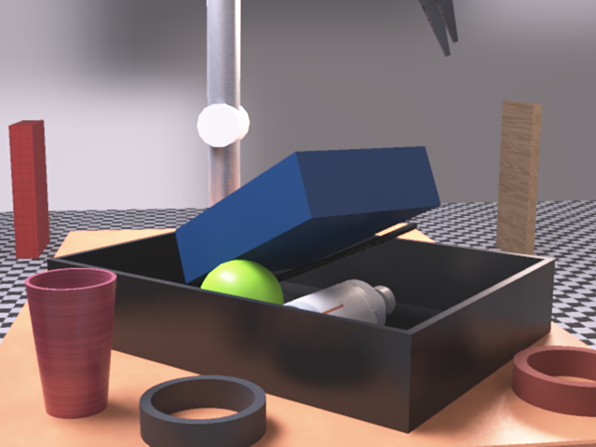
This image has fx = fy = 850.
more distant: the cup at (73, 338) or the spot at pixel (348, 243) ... spot at pixel (348, 243)
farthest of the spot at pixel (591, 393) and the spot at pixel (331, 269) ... spot at pixel (331, 269)
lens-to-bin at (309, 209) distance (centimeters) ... 68.9
